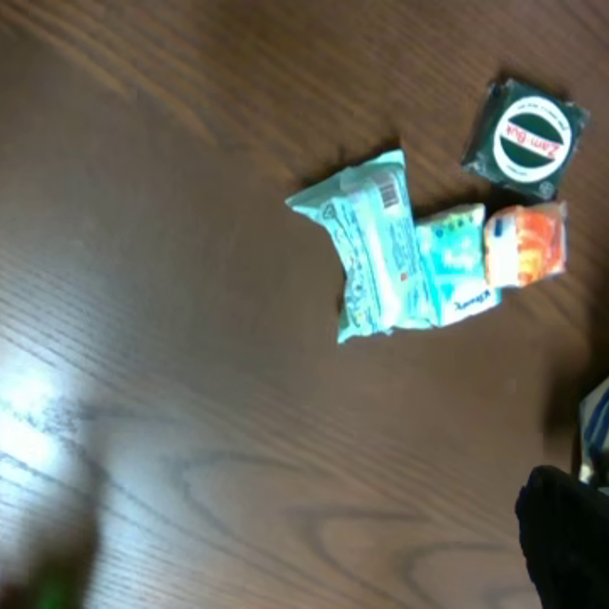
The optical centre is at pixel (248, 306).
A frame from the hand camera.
Measured from the camera, what are the coordinates of the teal packet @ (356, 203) along x right, y up, z backward? Please use centimetres.
(6.8, 6.4, -34.7)

